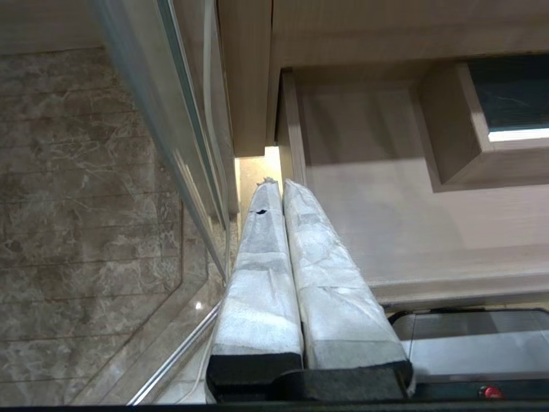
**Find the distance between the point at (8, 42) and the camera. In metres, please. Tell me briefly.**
From the viewpoint of this photo, the point at (8, 42) is 0.280 metres away.

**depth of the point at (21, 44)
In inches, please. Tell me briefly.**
The estimated depth of the point at (21, 44) from the camera is 11.2 inches.

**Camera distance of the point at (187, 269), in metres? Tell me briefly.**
The point at (187, 269) sits 0.254 metres from the camera.

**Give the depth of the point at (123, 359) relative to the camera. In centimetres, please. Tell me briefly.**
The point at (123, 359) appears at a camera distance of 23.2 centimetres.

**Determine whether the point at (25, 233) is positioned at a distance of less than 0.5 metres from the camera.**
yes

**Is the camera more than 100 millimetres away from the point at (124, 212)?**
yes

